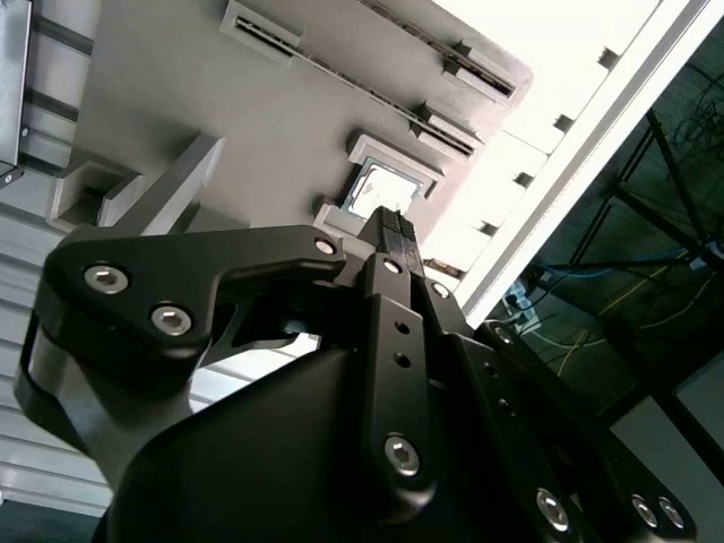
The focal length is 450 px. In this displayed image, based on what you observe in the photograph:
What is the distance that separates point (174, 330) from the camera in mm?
69

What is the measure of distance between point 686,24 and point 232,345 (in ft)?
0.965

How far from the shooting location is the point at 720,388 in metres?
1.072

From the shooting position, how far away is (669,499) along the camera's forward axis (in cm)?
8.6

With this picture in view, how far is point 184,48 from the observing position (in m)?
0.233

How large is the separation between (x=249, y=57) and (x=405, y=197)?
0.116 metres

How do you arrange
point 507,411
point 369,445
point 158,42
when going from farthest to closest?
point 158,42 → point 507,411 → point 369,445

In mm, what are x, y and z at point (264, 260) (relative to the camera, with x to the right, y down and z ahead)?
(-21, -2, 98)

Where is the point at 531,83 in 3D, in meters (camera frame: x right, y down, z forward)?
(0.095, -0.103, 0.247)

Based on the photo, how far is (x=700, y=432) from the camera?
3.453ft

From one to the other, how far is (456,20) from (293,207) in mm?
140

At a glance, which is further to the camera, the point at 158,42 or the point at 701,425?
the point at 701,425

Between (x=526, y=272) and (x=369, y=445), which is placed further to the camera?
(x=526, y=272)

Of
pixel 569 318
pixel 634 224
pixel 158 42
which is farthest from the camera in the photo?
pixel 569 318

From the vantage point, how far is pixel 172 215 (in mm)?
201

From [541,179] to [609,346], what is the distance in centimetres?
142.4

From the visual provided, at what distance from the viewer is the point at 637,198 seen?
120.7 centimetres

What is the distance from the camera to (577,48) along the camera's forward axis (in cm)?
24.9

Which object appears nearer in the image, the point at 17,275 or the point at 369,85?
the point at 369,85

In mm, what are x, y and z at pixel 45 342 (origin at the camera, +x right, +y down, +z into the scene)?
(-51, 12, 72)

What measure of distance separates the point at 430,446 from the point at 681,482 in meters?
1.769

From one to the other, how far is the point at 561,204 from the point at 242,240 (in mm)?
257

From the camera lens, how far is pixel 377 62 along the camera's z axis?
242mm
